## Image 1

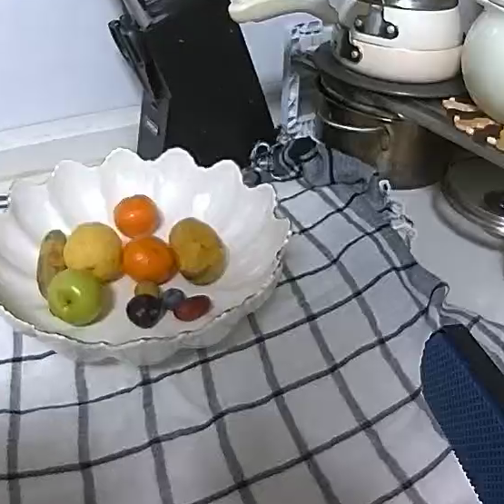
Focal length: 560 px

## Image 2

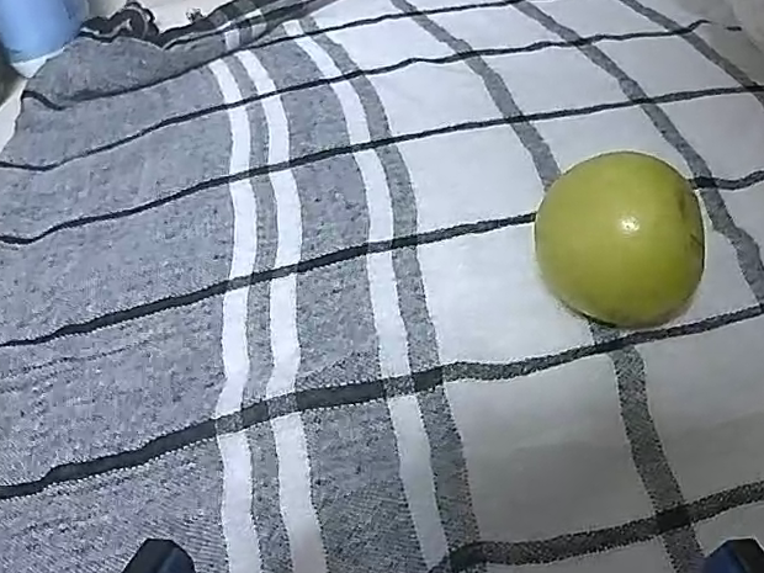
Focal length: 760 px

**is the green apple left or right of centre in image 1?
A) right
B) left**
B

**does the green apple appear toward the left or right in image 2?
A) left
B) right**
B

